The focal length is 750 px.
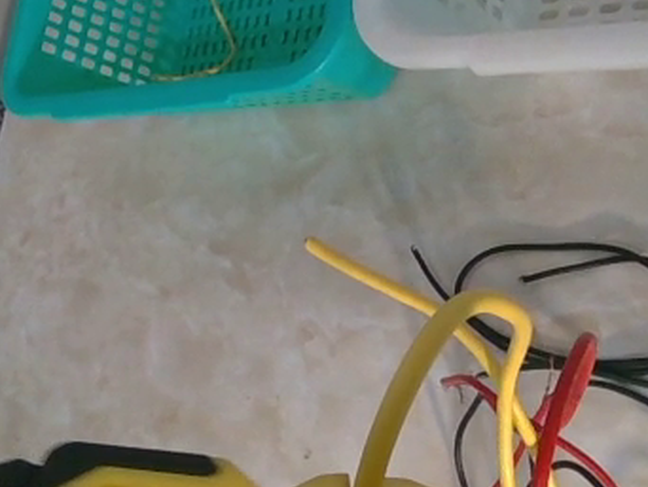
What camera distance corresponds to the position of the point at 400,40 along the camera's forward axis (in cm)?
30.9

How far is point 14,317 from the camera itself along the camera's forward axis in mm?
594

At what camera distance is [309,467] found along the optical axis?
413 millimetres

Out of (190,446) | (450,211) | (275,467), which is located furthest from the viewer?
(190,446)

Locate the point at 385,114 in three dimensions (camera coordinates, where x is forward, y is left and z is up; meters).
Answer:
(0.434, -0.036, 0.075)

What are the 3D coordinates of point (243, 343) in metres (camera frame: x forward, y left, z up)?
(0.458, 0.049, -0.061)

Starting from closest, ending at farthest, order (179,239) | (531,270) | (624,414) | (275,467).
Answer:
(624,414) → (531,270) → (275,467) → (179,239)

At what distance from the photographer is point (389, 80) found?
16.82 inches

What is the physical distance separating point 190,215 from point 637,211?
0.289 m

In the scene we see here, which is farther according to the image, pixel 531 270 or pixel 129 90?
pixel 129 90

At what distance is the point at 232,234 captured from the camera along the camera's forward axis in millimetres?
483

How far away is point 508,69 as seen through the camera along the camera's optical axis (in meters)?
0.283

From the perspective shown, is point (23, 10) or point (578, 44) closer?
point (578, 44)

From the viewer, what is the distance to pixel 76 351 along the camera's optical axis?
543 millimetres

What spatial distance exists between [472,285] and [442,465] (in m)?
0.091

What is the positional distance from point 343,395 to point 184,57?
272 millimetres

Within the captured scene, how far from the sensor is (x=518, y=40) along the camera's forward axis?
0.277 m

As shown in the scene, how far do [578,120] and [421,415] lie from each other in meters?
0.169

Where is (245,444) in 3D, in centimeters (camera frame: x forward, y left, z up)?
(44.2, 4.6, -11.8)

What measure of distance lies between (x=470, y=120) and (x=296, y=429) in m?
0.197

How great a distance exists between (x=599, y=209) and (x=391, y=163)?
122mm

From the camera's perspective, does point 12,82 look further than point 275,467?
Yes

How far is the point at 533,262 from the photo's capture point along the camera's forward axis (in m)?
0.365
